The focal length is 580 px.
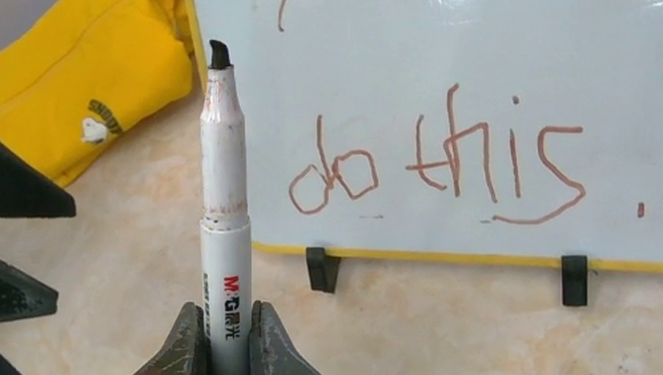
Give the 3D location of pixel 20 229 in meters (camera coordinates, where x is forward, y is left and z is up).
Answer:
(0.553, 0.320, -0.042)

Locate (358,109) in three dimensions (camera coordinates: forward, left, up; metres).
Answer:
(0.355, -0.015, 0.046)

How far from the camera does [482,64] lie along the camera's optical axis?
325 millimetres

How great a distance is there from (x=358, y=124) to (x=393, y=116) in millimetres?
22

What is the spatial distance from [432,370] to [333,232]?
10.9 cm

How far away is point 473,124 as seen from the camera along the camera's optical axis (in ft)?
1.110

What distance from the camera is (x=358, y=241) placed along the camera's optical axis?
38.9 centimetres

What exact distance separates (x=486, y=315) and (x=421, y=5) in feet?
0.631

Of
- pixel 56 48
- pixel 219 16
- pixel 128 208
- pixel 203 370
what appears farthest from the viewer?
pixel 56 48

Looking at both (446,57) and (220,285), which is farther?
(446,57)

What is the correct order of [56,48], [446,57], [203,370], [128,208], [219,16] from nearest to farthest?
1. [203,370]
2. [446,57]
3. [219,16]
4. [128,208]
5. [56,48]

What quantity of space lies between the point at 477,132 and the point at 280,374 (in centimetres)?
26.7

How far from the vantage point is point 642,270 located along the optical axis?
34.1 cm

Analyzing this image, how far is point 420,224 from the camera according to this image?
0.371 meters

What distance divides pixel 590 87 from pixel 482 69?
53 mm

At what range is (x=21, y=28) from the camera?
0.758 meters

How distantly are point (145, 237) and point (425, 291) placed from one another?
9.86 inches

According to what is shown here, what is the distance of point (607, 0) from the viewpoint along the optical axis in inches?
11.74

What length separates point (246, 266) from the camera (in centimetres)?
11.1

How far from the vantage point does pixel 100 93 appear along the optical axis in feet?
1.789

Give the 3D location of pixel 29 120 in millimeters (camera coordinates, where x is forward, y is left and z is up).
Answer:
(569, 314, 71)

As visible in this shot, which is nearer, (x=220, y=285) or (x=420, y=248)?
(x=220, y=285)

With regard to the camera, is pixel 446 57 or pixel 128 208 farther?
pixel 128 208
